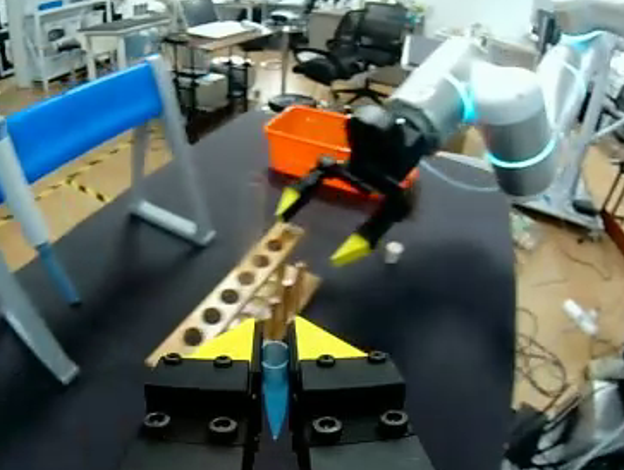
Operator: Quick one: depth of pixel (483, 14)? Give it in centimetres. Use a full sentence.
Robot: Pixel (483, 14) is at a depth of 388.8 cm.
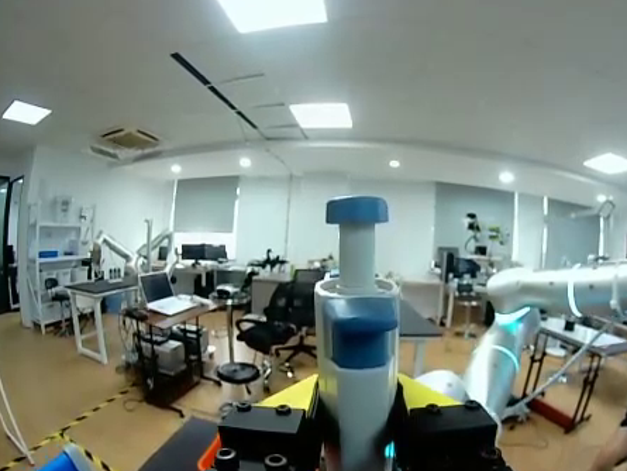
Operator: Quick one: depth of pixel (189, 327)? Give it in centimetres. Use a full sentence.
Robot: Pixel (189, 327) is at a depth of 292.8 cm.
